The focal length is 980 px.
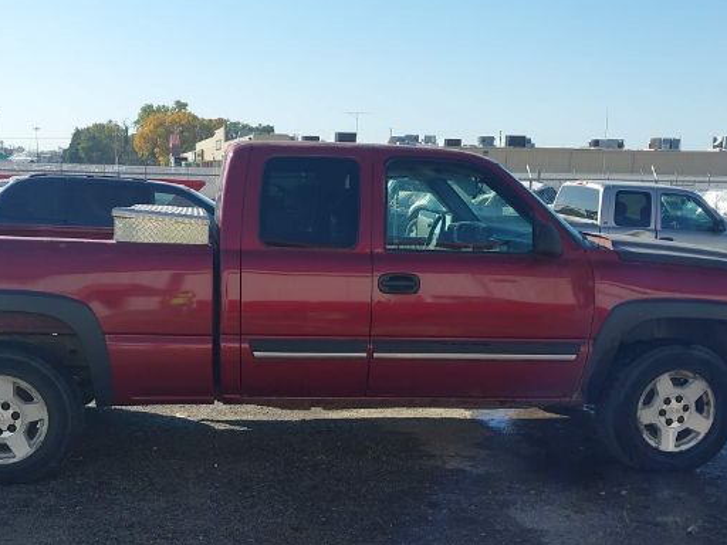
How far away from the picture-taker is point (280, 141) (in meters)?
5.91

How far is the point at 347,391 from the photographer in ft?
18.9

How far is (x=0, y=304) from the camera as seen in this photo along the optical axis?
529 cm

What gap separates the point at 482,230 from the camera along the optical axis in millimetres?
5883

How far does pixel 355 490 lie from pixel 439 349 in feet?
3.11

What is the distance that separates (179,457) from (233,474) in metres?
0.50

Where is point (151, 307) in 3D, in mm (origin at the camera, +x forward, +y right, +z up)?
(5449, -1200, -195)

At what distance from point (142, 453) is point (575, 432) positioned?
10.3 ft

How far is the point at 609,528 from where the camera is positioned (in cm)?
516

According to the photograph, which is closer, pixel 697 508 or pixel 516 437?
pixel 697 508

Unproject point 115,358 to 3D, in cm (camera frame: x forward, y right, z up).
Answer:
(547, -141, -49)

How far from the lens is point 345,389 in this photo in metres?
5.75

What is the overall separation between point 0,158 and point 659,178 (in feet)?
109

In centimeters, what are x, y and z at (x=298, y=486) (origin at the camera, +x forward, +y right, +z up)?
(562, -38, -125)

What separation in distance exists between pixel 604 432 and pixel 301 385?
6.18 feet

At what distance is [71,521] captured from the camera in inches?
195

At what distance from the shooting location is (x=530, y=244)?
585 centimetres

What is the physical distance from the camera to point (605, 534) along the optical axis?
5.08 metres

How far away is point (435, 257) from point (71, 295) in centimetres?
208

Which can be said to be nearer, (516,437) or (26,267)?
(26,267)
